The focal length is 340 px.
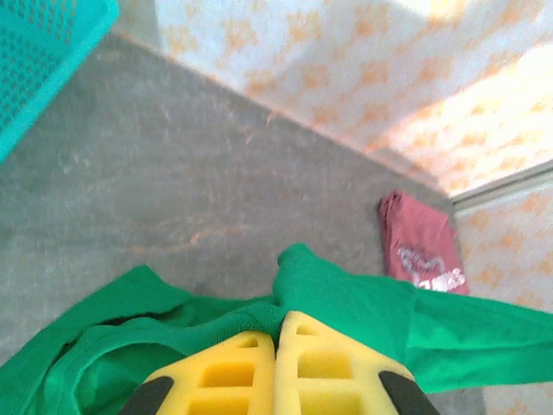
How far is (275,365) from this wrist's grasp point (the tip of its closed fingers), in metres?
0.03

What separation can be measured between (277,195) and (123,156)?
243 millimetres

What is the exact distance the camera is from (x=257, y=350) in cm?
7.3

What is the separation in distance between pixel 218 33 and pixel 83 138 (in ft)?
0.80

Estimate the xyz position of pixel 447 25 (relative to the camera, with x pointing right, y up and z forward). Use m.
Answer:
(0.242, 0.253, 0.466)

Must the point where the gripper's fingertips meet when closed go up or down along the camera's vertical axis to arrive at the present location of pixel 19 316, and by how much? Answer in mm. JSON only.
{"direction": "down", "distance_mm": 73}

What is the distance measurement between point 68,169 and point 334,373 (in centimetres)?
43.0

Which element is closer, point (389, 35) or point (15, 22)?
point (15, 22)

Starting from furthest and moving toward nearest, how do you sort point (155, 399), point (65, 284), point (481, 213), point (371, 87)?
point (481, 213) > point (371, 87) > point (65, 284) > point (155, 399)

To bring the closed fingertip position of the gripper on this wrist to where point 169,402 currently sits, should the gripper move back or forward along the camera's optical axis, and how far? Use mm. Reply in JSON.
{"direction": "back", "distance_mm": 38}

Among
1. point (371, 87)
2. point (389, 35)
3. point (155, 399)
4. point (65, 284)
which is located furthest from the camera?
point (371, 87)

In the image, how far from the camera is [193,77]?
1.811ft

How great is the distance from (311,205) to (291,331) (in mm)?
522

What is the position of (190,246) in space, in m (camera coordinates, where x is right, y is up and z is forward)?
(-0.110, -0.052, 0.456)

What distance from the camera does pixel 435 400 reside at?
0.60 meters

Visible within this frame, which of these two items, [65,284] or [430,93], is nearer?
[65,284]

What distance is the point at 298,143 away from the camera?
632 mm

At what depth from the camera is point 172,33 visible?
50.5 centimetres

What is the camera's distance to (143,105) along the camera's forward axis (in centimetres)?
48.6

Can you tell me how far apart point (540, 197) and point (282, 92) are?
62.1cm

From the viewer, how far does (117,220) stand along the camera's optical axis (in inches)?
16.39

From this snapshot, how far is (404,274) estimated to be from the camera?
644 mm

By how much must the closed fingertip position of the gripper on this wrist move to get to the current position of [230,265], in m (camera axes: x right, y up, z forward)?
(-0.060, -0.046, 0.384)

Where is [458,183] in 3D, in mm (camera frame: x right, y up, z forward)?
(460, 61, 835)

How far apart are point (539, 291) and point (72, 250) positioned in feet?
2.79

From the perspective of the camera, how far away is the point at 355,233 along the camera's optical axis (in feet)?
2.09
